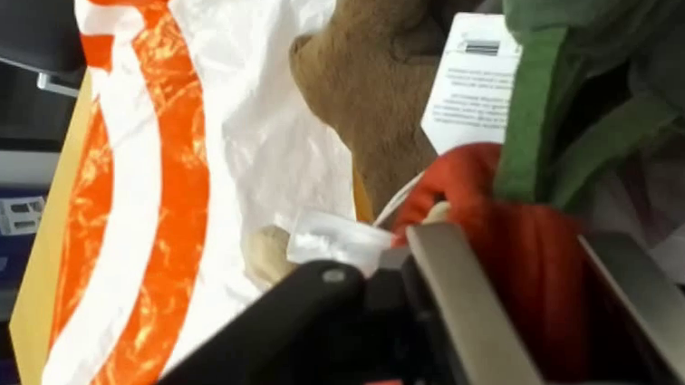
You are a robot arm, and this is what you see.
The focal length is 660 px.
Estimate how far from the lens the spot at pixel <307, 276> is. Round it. 12 centimetres.
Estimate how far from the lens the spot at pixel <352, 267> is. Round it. 12 centimetres.
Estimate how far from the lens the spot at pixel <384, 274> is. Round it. 13 centimetres.
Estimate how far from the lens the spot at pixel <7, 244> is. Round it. 377 centimetres.
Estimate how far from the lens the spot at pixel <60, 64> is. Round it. 81 centimetres.
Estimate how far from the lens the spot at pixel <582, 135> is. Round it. 15 centimetres.
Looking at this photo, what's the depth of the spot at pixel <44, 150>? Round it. 405 centimetres.
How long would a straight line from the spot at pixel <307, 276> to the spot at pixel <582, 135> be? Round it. 7 centimetres.
